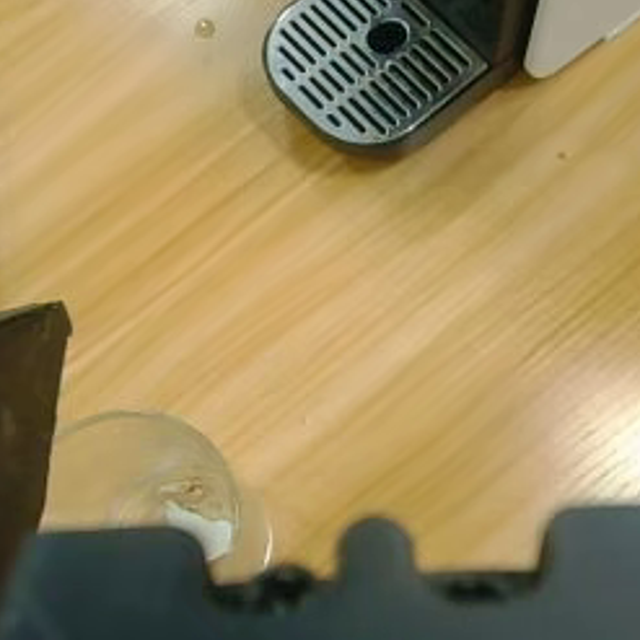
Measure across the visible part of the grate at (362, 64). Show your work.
Physical span ≈ 7.5 cm
Edge pixels: (309, 121), (420, 2)
Span in pixels = sqrt((420 - 309)^2 + (121 - 2)^2) = 163 px
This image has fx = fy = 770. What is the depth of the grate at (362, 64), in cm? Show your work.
Distance = focal length * physical span / span in pixels = 770 * 7.5 / 163 = 35.4 cm
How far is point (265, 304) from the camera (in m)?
0.333
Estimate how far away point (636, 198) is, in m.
0.339
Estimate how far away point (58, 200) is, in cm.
34.9
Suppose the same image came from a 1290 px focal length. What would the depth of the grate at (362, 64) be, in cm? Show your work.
Distance = focal length * physical span / span in pixels = 1290 * 7.5 / 163 = 59.4 cm
